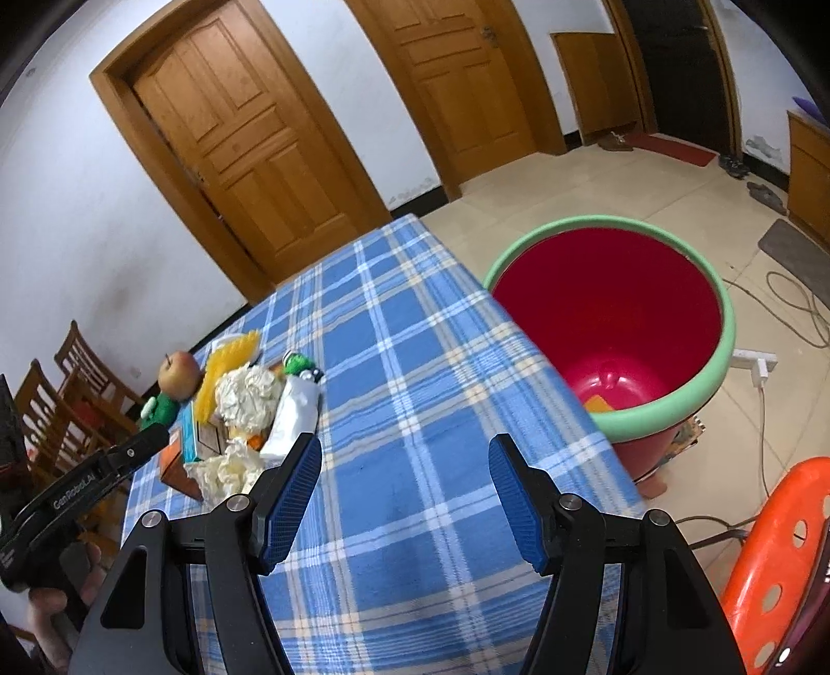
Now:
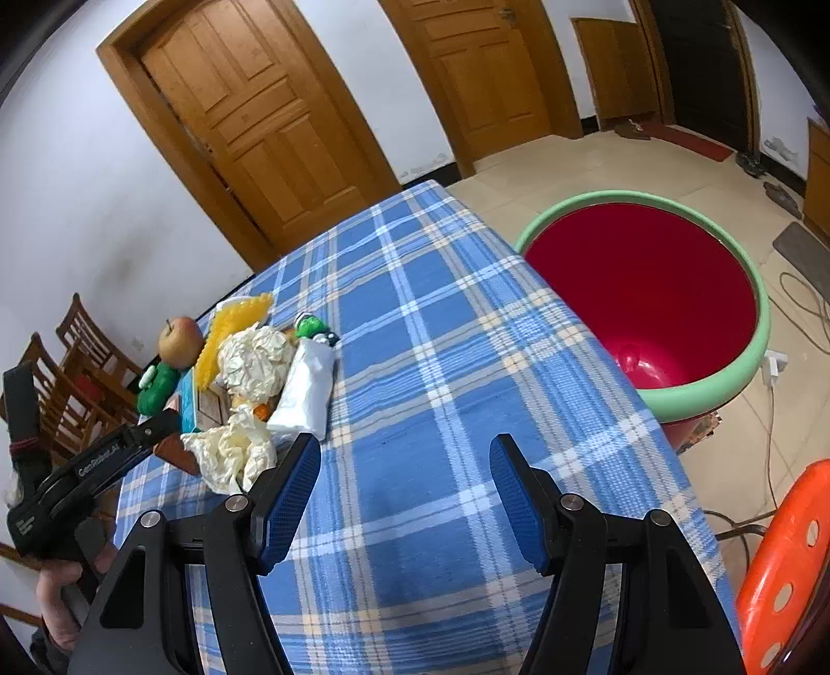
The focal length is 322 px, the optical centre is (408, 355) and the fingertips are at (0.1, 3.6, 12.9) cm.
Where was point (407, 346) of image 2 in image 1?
[382, 381]
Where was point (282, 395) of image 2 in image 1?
[273, 427]
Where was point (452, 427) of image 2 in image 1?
[419, 453]
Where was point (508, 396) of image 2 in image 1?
[469, 425]
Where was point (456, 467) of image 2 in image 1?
[422, 488]
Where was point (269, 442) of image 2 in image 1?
[262, 468]
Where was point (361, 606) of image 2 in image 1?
[344, 610]
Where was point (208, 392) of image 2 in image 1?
[207, 425]
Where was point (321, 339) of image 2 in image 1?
[307, 375]
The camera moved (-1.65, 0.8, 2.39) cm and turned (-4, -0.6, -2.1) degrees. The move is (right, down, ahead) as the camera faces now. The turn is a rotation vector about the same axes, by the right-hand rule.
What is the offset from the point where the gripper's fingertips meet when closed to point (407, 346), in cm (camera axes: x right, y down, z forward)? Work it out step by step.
In image 1: (382, 381)
Lens distortion: small
With the camera's turn undone = (382, 381) rotated by (4, 0.6, 2.1) degrees = (385, 358)
Parallax in x = 385 - 407 = -22 px
Pixels from centre = 385 - 408 = -23 px
Depth = (focal length * move right - pixels from centre * move ahead) / parallax = (322 * (-1.65) - (-23) * 2.39) / (-22) = (-531.3 - (-54.97)) / (-22) = -476.33 / (-22) = 21.7 cm
Right of the camera = (x - centre x) * depth / focal length = (407 - 408) * 21.7 / 322 = -0.1 cm
Down from the camera = (y - centre y) * depth / focal length = (346 - 355) * 21.7 / 322 = -0.6 cm
Offset = (right, down, depth) - fingertips = (-0.1, -0.6, 21.7) - (0.1, 3.6, 12.9) = (-0.2, -4.2, 8.8) cm
Between the fingers? no
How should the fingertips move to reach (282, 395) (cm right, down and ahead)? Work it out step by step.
In image 1: (273, 427)
Lens distortion: small
With the camera's turn undone = (273, 427) rotated by (4, 0.6, 2.1) degrees = (277, 399)
Parallax in x = 277 - 282 = -5 px, too small to triangulate
Depth by eye ≈ 20.1 cm
Right of the camera ≈ -8.3 cm
Down from the camera ≈ 2.7 cm
Offset = (right, down, depth) - fingertips = (-8.3, 2.7, 20.1) - (0.1, 3.6, 12.9) = (-8.4, -0.9, 7.2) cm
Between the fingers? no
